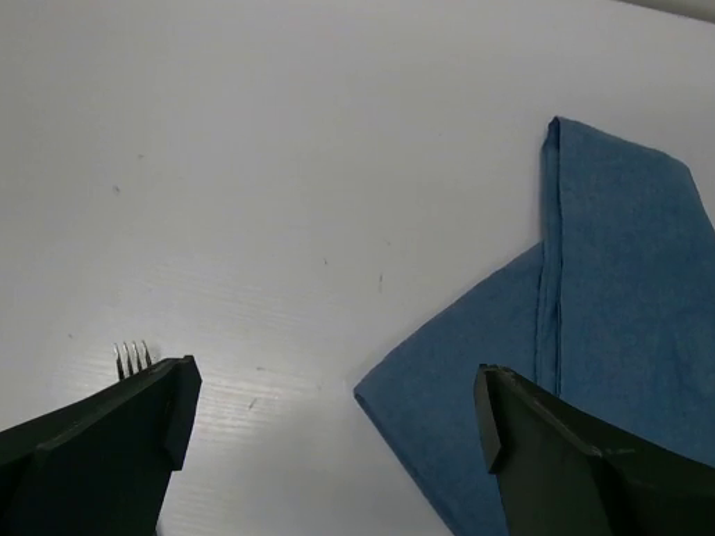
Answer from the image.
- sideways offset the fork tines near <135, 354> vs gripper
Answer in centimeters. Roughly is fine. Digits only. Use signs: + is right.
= -15
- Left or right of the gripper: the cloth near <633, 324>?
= right
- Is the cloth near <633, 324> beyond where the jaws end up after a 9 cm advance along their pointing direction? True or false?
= true
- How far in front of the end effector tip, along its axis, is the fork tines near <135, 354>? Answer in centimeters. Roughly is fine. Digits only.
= 14
